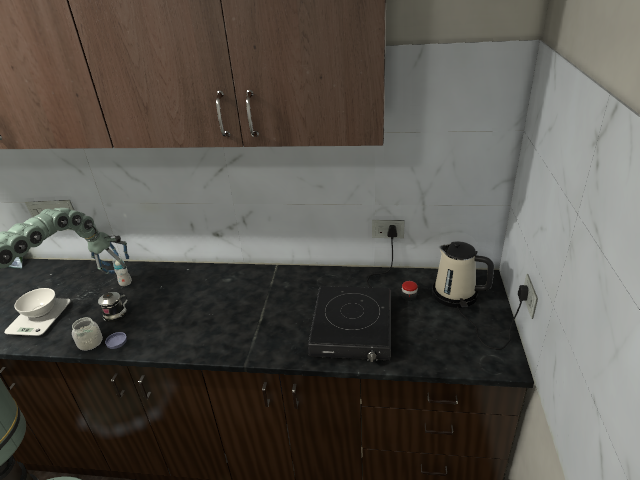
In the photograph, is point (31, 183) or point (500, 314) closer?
point (500, 314)

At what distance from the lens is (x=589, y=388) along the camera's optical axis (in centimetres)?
115.3

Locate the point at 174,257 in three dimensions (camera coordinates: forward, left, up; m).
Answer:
(2.267, 0.686, -0.083)

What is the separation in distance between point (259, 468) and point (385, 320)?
0.91 meters

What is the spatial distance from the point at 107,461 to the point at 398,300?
1523 millimetres

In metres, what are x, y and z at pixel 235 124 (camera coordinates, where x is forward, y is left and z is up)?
(1.513, 0.266, 0.364)

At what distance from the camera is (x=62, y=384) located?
6.309ft

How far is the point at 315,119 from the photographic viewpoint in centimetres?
147.3

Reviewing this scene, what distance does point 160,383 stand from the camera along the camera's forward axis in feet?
6.05

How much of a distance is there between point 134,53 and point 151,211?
851 mm

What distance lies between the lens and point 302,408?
182.2 centimetres

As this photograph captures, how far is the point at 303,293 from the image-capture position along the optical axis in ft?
6.64

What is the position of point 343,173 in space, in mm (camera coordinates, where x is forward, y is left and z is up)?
(1924, -94, 266)

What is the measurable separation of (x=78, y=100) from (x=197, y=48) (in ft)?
1.47

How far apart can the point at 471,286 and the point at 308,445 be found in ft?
3.00

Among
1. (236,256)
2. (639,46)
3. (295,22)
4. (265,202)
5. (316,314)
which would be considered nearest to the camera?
(639,46)

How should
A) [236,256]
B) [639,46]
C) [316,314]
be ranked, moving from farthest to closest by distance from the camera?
[236,256] → [316,314] → [639,46]

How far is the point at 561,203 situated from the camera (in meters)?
1.36

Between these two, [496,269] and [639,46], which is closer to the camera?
[639,46]

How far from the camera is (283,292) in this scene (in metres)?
2.04

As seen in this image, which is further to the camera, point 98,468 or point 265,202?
point 98,468

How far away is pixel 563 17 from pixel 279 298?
1389 mm

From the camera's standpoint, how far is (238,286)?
2.09 meters
